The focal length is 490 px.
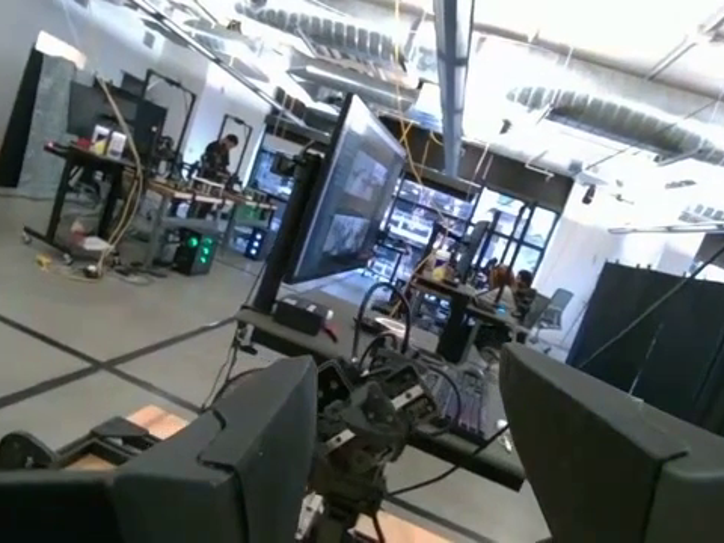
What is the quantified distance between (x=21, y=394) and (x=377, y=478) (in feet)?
7.399

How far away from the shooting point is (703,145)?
3565 mm

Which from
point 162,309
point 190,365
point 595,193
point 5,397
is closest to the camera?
point 5,397

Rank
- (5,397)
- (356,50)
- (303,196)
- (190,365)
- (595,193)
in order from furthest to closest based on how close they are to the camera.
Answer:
1. (595,193)
2. (356,50)
3. (190,365)
4. (5,397)
5. (303,196)

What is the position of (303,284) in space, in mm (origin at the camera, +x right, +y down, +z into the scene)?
(-144, 32, 1206)

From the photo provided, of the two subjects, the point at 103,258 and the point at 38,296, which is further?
the point at 103,258

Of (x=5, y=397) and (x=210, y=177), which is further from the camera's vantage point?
(x=210, y=177)

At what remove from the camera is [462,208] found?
5.241 metres

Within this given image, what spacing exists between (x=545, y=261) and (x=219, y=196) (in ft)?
11.680

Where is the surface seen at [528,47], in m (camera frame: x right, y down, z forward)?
(1.265, -1.703, 3.718)

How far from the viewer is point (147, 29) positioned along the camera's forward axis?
17.257ft

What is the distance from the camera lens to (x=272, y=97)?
5490 mm

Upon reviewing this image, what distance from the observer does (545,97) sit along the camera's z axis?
3.782 m

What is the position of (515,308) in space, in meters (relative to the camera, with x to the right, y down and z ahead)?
(1.216, 0.295, 3.894)

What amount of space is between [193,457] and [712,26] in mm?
3777

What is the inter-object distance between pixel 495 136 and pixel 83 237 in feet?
13.582

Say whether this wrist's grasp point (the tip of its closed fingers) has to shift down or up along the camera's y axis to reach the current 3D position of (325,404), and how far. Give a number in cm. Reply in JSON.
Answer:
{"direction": "down", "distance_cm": 12.5}

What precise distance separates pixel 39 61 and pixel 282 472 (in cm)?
612.1

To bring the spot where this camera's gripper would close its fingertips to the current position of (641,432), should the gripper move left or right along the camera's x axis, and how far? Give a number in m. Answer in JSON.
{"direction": "right", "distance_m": 0.029}

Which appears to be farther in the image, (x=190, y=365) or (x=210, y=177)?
(x=210, y=177)

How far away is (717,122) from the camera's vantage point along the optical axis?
344.0 cm

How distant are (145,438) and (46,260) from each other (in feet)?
13.145

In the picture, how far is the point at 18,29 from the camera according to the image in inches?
196.48

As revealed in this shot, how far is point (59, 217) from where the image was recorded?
14.371 feet

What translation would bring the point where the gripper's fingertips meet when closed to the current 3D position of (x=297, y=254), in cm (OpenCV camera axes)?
(-15.3, -5.9, 98.5)

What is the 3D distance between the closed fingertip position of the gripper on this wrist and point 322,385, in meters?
0.434

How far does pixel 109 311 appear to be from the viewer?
3463mm
